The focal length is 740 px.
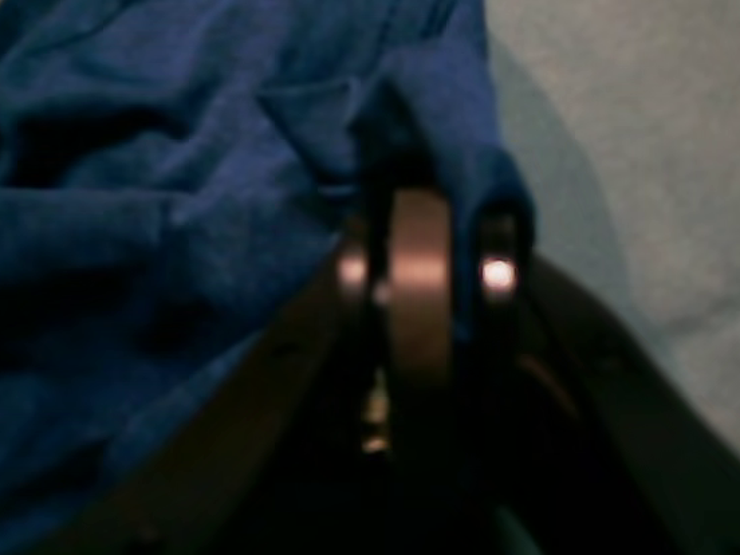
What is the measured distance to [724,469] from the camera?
64 millimetres

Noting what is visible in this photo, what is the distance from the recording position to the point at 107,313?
147 millimetres

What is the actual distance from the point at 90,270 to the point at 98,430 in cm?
3.1

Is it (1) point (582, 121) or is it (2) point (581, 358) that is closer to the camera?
(2) point (581, 358)

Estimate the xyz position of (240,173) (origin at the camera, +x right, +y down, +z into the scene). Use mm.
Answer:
(-23, -19, 140)

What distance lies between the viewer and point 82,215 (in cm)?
14.4

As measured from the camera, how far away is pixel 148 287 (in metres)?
0.142

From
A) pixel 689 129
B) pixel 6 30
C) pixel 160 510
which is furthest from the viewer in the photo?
pixel 6 30

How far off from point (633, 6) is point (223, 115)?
0.082 meters

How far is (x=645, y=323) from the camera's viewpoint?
126mm

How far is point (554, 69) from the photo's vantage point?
14.1 centimetres

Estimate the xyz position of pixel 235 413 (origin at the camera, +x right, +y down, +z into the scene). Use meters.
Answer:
(-0.014, 0.014, 0.077)

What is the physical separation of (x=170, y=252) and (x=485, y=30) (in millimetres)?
76

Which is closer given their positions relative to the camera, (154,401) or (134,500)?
(134,500)

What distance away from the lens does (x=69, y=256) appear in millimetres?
144

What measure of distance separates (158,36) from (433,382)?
0.105 metres

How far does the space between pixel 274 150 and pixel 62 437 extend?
0.069m

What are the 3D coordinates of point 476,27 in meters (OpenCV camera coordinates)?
(0.020, -0.046, 0.133)

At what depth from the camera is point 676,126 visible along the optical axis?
0.424 ft

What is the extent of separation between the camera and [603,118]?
0.135 m

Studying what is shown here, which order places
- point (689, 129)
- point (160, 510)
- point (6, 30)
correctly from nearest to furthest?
point (160, 510) < point (689, 129) < point (6, 30)

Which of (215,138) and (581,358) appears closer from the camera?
(581,358)

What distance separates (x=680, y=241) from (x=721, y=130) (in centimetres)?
2.2
